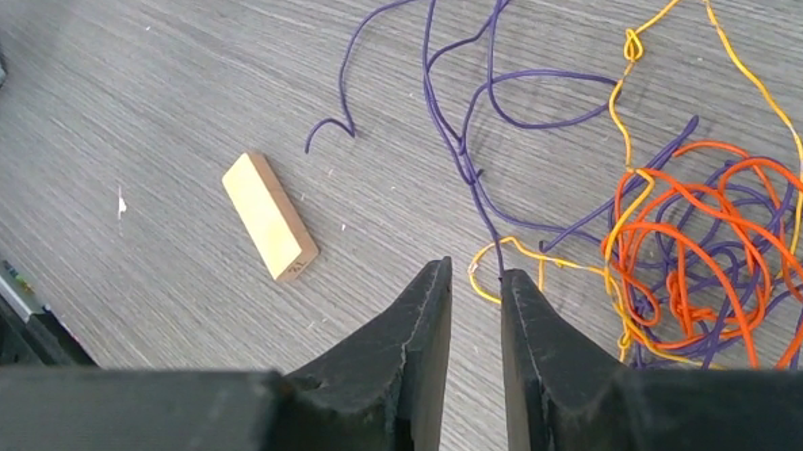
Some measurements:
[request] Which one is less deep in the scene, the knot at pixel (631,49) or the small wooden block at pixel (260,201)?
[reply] the knot
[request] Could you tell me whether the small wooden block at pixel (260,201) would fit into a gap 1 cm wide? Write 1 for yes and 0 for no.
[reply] 0
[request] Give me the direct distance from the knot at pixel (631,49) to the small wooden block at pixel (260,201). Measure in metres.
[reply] 0.210 m
